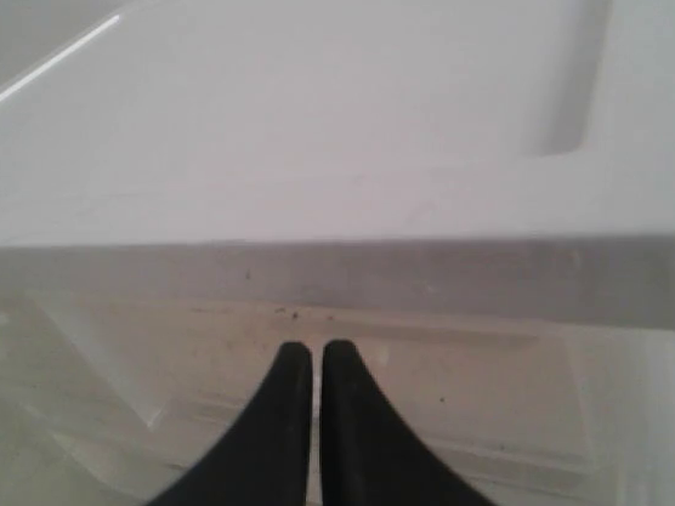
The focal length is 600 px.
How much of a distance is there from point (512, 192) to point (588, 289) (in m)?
0.017

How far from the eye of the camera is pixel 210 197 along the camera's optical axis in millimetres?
127

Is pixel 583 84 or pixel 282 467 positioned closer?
pixel 282 467

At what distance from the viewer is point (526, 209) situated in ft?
0.278

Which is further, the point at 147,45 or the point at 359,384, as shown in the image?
the point at 147,45

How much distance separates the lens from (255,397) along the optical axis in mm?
94

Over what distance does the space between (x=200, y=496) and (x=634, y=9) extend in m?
0.119

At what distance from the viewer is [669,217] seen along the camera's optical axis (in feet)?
0.246

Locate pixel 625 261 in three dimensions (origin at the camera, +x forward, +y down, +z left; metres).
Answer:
(0.079, 0.001, -0.037)

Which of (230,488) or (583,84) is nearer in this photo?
(230,488)

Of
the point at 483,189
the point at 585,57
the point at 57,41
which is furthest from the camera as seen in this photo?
the point at 57,41

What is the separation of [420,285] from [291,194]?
32mm

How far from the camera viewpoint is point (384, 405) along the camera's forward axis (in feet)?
0.304

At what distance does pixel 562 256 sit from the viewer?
82mm

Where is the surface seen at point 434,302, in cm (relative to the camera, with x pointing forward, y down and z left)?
(9.8, 0.8, -1.6)

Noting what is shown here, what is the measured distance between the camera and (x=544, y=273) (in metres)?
0.085

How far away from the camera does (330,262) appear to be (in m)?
0.102

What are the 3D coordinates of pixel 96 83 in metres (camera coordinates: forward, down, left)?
(0.294, -0.085, 0.120)

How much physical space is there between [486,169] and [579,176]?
1.5 cm

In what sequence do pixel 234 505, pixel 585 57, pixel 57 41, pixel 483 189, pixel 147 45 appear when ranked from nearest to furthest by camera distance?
pixel 234 505 < pixel 483 189 < pixel 585 57 < pixel 147 45 < pixel 57 41

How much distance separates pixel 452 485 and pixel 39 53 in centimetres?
54.7

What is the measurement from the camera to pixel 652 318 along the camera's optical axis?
0.270ft
